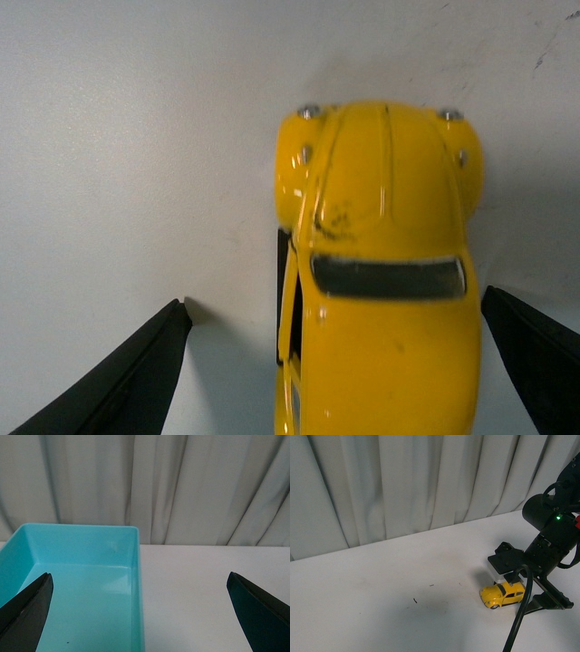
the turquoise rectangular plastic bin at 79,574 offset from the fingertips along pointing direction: 27.0 cm.
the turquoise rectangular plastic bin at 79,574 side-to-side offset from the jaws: Left by 8.8 cm.
